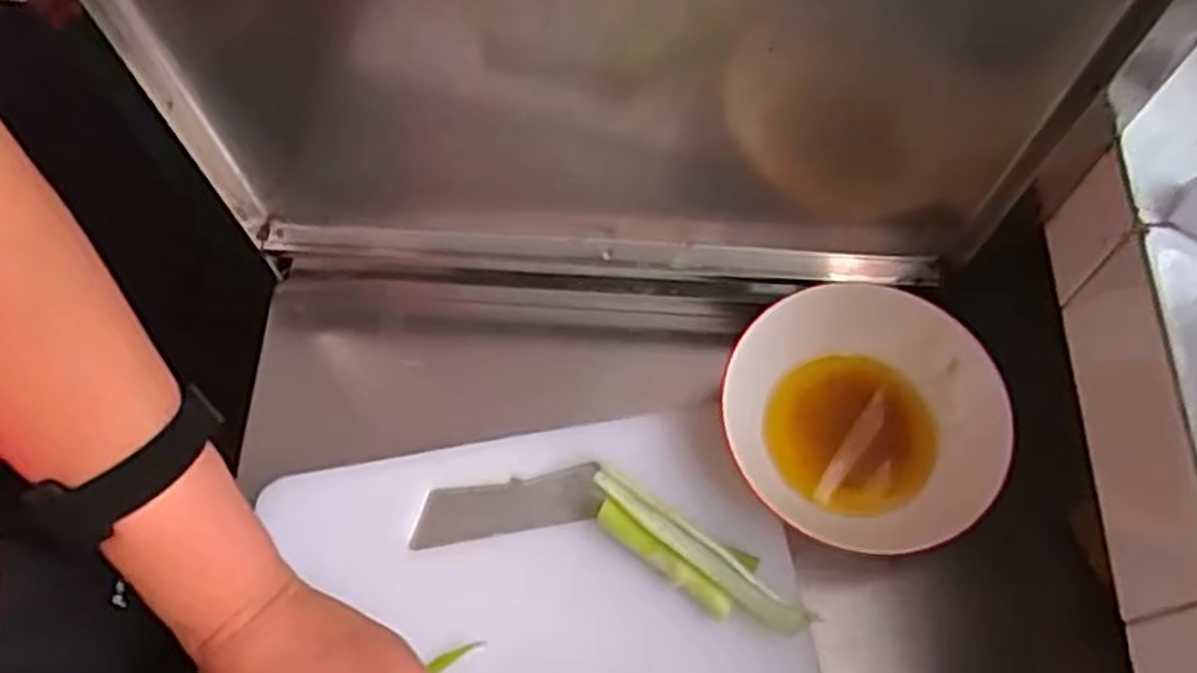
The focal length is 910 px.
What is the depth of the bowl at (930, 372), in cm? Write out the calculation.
Edge pixels: (721, 418), (1014, 418)
Actual span ≈ 16.9 cm
Span in pixels = 1014 - 721 = 293 px
Distance = focal length × actual span / span in pixels = 910 × 16.9 / 293 = 52.5 cm
